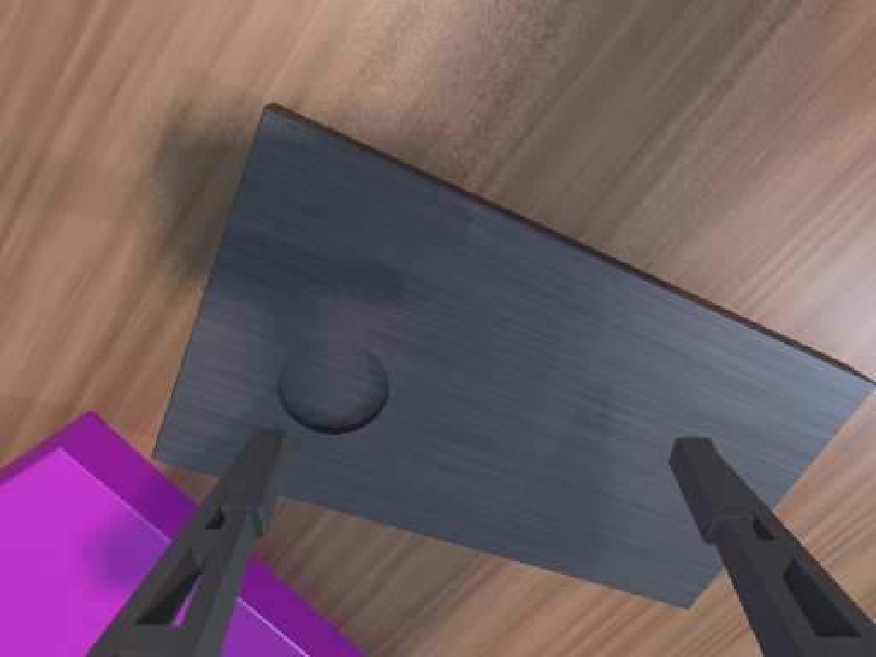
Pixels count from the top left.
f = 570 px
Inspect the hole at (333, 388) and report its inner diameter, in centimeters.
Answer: About 2.9 cm
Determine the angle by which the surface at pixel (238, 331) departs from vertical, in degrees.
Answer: About 90°
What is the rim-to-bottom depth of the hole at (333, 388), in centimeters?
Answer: About 0.3 cm
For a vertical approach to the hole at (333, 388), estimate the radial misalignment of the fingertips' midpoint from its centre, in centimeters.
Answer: About 3.4 cm
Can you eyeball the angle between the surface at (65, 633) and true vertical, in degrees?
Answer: About 90°
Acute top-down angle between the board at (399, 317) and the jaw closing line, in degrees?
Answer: About 24°
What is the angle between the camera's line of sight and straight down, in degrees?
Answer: About 25°
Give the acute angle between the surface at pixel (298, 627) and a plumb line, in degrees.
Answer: About 0°
